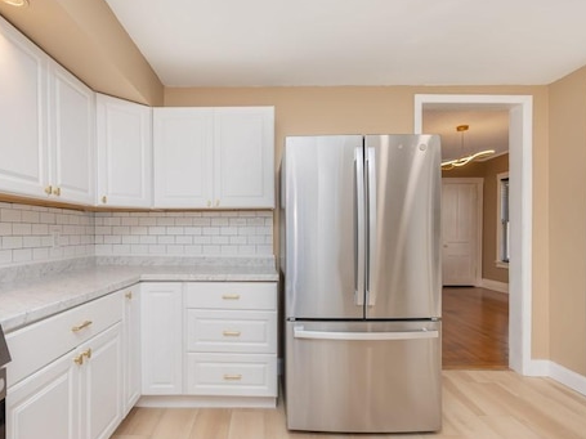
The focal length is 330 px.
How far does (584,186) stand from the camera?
9.04 ft

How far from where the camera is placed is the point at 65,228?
2.19m

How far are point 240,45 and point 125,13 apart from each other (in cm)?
71

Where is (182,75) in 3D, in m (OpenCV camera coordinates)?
(-0.88, -1.12, 2.58)

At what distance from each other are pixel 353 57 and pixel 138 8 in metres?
1.42

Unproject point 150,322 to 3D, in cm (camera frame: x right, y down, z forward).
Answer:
(-94, 67, 205)

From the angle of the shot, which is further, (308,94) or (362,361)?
(308,94)

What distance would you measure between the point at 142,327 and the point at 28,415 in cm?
102

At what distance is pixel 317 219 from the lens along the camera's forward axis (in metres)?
1.95

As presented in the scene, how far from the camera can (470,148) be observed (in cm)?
605

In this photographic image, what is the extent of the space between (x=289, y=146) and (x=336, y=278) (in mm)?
813

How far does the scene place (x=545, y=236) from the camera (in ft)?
9.98

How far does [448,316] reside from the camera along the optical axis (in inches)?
196

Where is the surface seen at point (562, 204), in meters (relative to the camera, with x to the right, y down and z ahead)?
(2.08, -0.11, 2.93)

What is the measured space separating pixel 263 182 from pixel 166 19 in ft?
3.85

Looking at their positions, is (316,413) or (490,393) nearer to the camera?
(316,413)

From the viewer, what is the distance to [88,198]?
6.73ft

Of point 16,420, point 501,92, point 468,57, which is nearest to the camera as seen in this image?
point 16,420

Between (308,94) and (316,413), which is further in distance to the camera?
(308,94)

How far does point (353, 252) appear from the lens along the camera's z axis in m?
1.95

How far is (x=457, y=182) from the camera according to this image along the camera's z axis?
759 cm

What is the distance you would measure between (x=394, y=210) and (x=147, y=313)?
5.41 ft

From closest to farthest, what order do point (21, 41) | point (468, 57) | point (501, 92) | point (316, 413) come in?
point (21, 41)
point (316, 413)
point (468, 57)
point (501, 92)
